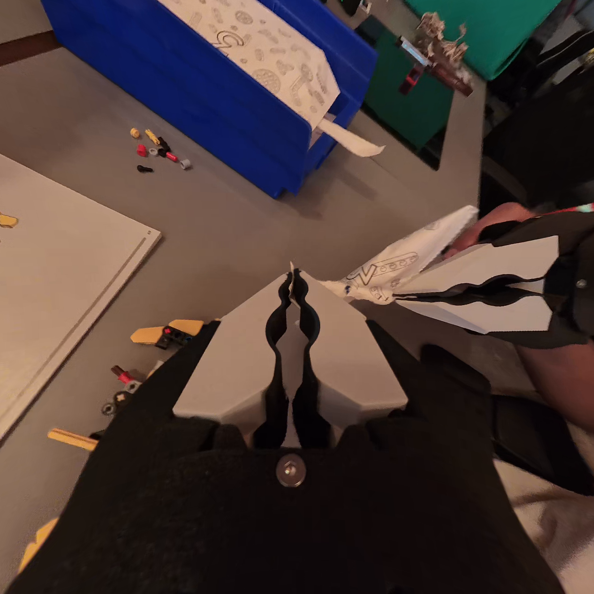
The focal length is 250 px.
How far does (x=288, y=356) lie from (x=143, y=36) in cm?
29.5

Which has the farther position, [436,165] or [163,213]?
[436,165]

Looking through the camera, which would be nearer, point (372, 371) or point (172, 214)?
point (372, 371)

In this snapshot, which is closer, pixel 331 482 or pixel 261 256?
pixel 331 482

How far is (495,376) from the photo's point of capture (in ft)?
1.335

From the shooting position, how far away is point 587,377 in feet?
1.026

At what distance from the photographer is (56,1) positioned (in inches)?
8.55

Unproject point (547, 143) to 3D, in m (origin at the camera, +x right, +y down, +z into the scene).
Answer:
(0.800, -0.491, 0.797)

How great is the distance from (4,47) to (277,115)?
0.879 ft

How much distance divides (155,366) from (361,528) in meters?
0.183

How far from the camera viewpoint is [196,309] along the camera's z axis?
0.215 meters

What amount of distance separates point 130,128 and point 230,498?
0.332 m

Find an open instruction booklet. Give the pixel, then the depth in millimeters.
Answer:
(58,279), 183 millimeters

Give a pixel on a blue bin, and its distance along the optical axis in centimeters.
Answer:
(192,80), 21.6 centimeters

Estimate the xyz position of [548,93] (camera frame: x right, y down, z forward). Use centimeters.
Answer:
(86.4, -69.6, 85.4)

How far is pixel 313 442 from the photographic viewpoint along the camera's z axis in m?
0.209

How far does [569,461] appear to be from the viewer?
0.345 meters

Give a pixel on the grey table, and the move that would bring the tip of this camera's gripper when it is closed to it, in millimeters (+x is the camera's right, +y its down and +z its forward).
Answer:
(225,225), offset (-74, -59, 102)

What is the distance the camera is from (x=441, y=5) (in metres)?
0.765

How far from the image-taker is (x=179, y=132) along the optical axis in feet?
0.898
